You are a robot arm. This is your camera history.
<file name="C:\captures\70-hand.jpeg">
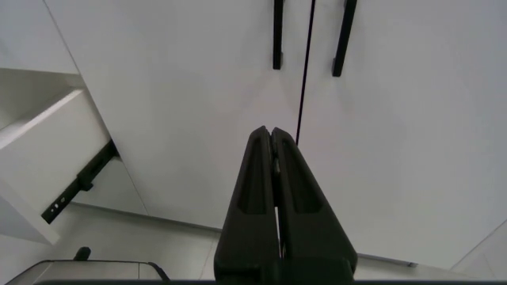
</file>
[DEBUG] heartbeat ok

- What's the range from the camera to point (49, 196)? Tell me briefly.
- Somewhere near 44.9 centimetres.
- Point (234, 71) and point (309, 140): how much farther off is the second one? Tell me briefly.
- Around 6.5 centimetres, I think.
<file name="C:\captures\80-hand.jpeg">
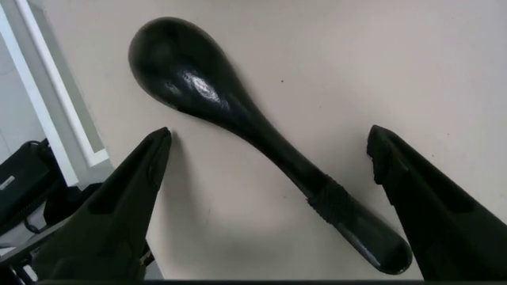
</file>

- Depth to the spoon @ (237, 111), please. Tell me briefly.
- 10.6 centimetres or so.
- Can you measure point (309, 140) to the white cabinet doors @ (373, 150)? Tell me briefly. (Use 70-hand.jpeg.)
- ~11.5 centimetres
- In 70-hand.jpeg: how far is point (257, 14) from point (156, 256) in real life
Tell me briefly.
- They're about 67.8 centimetres apart.
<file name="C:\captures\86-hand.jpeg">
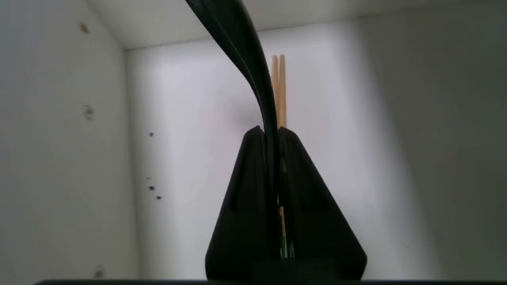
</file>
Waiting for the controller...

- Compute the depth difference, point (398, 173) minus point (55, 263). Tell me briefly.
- 8.1 centimetres farther.
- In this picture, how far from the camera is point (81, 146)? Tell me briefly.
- Depth: 15.8 centimetres.
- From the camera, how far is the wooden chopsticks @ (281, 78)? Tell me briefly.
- Maybe 22.6 centimetres.
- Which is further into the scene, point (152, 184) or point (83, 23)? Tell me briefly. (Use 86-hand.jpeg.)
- Point (152, 184) is deeper.
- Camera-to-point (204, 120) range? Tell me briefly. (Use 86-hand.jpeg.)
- I'd say 22.5 centimetres.
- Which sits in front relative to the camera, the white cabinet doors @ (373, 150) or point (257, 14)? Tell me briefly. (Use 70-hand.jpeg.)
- Should be point (257, 14).
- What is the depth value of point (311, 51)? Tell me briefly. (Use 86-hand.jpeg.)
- 23.2 centimetres from the camera.
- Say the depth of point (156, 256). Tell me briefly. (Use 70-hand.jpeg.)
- 72.1 centimetres or so.
